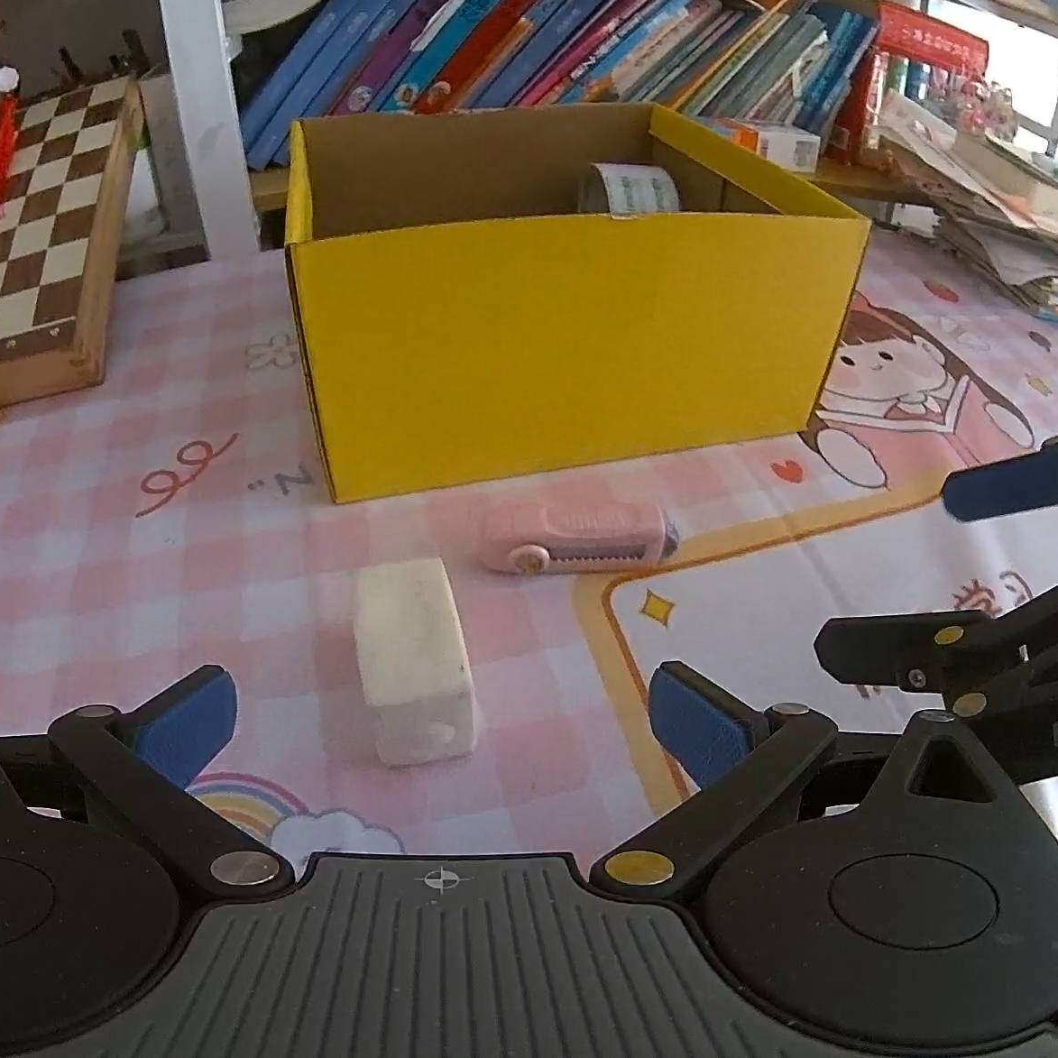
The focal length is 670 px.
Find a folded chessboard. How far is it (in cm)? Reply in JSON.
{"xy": [24, 247], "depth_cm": 34.1}
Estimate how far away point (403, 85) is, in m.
0.481
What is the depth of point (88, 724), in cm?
8.6
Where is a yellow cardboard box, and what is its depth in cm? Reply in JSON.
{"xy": [570, 355], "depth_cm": 25.2}
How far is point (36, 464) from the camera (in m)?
0.311
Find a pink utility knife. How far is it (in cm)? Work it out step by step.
Position in the image: (575, 538)
Edge pixels: (481, 540), (674, 530)
Size in pixels = sqrt((674 - 481)^2 + (540 - 530)^2) = 193 px
True size ≈ 7.1 cm
Distance = focal length * true size / size in pixels = 670 * 7.1 / 193 = 24.6 cm
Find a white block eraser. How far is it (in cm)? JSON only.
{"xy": [414, 664], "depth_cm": 18.0}
